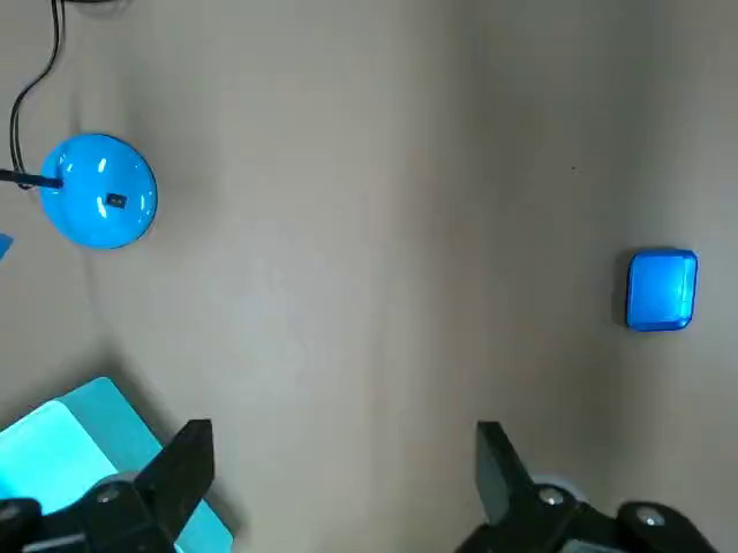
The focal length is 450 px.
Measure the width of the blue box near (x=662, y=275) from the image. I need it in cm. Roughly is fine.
8 cm.
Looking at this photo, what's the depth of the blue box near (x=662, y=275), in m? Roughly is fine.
0.56 m.
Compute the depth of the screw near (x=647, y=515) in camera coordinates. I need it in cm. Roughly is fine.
9 cm.
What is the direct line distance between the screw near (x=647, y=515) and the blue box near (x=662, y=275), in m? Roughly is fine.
0.56 m.
